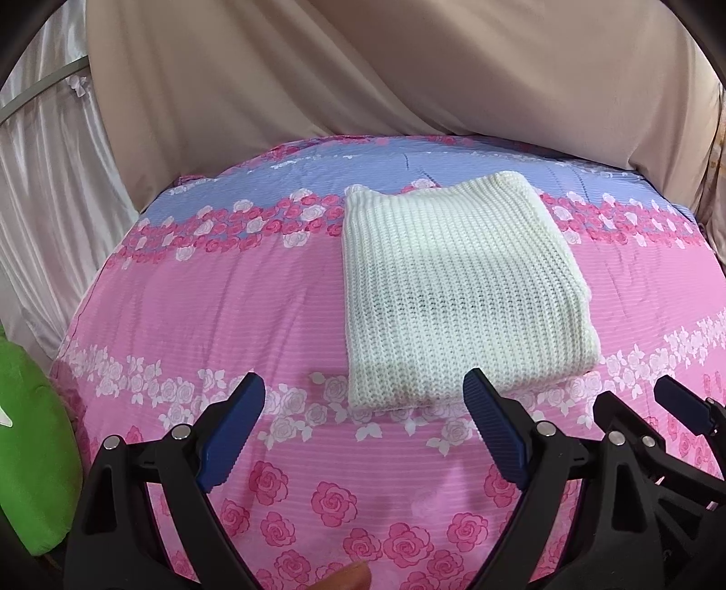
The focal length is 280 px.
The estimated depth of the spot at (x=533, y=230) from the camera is 22.5 centimeters.
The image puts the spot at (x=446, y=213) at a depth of 25.7 centimeters.
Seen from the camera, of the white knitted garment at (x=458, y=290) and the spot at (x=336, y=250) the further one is the spot at (x=336, y=250).
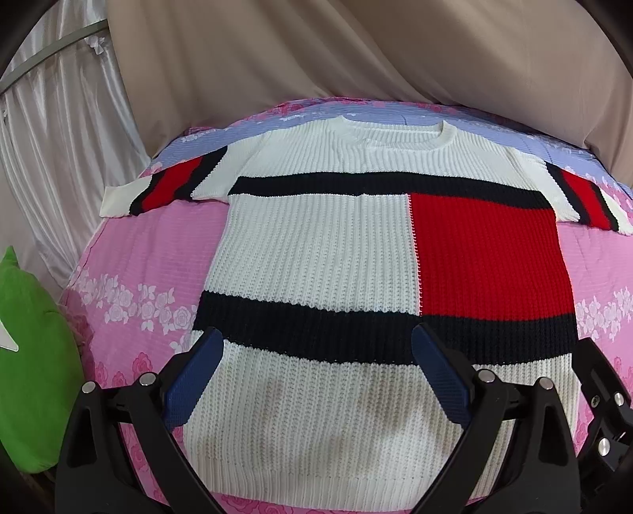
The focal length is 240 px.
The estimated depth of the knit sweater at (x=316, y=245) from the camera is 24.7 centimeters.
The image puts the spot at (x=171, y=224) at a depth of 32.4 centimeters.
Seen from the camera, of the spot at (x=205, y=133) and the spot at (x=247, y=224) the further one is the spot at (x=205, y=133).
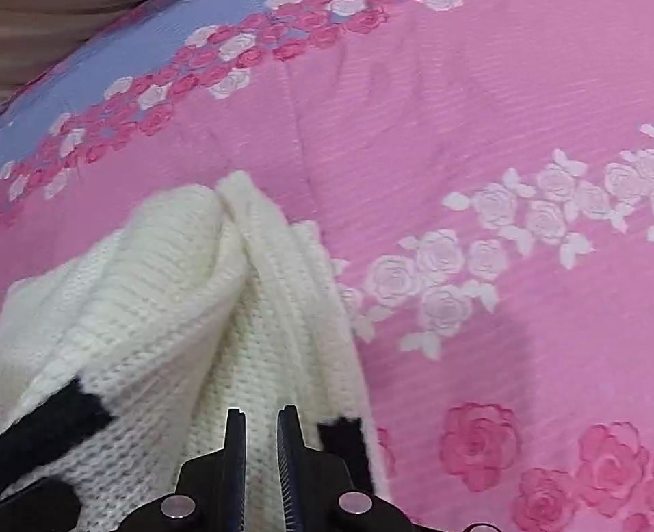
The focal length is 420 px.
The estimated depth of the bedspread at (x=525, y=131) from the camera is 21.8 centimeters.
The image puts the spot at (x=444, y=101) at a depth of 24.4 centimeters.
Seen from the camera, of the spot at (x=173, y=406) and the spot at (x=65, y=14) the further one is the spot at (x=65, y=14).
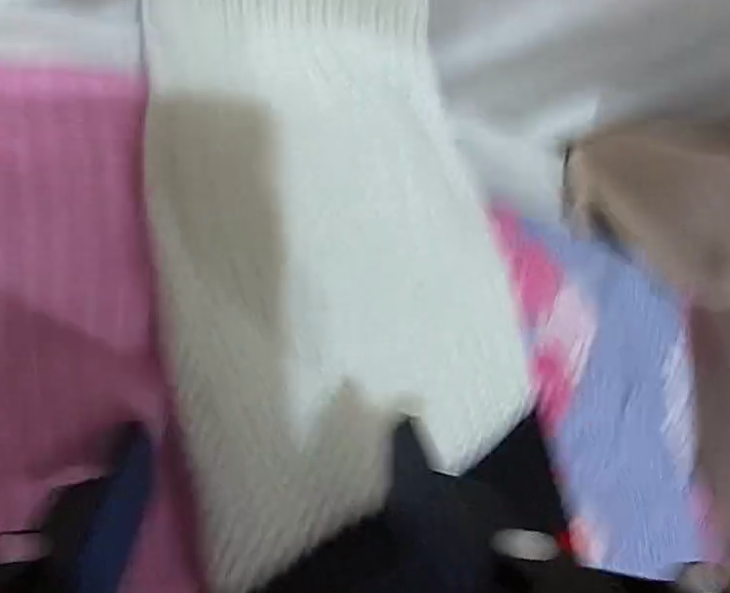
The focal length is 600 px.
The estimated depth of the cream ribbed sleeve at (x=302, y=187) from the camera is 13.7 centimeters.
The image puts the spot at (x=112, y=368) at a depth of 10.5 centimeters.
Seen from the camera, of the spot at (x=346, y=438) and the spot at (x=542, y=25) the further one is the spot at (x=542, y=25).
